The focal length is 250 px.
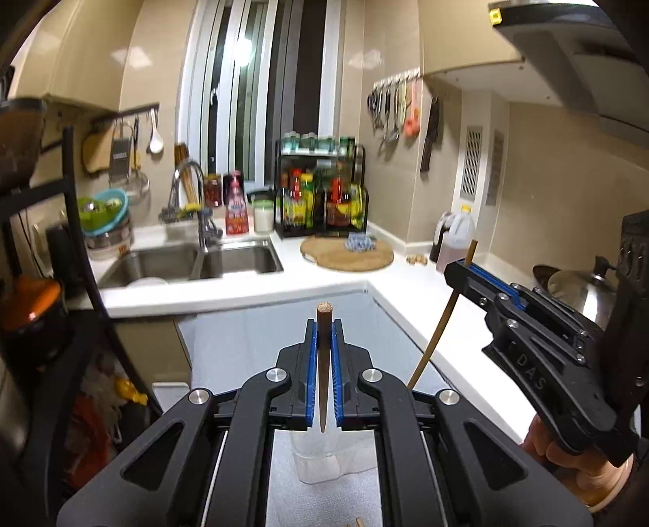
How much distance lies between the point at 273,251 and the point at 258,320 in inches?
15.00

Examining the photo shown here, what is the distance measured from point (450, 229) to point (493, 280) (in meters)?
0.726

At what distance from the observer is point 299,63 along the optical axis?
944 mm

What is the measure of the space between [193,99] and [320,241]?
0.941 meters

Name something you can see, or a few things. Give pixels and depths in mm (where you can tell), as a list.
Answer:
- clear plastic container [324, 462]
- oil jug [456, 239]: 757 mm
- double sink [190, 263]
- round wooden board [347, 253]: 886 mm
- dark wooden chopstick [323, 365]
- steel lid [576, 292]

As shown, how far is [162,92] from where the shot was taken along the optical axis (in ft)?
2.379

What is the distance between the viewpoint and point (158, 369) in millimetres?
639

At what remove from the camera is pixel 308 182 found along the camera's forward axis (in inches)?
41.04

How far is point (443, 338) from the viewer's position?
50.4 centimetres

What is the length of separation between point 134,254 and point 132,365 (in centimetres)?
49.8

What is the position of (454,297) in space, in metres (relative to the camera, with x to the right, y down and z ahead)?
(0.095, 0.025, 0.165)

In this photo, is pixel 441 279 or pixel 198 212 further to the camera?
pixel 198 212

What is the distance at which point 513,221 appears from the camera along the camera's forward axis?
75.8 centimetres

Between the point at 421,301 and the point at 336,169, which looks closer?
the point at 421,301

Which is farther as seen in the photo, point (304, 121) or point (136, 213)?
point (304, 121)

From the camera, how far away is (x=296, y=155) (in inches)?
37.37

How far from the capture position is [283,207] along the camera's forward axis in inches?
40.01

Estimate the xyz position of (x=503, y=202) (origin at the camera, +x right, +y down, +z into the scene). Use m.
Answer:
(0.709, -0.245, 0.791)
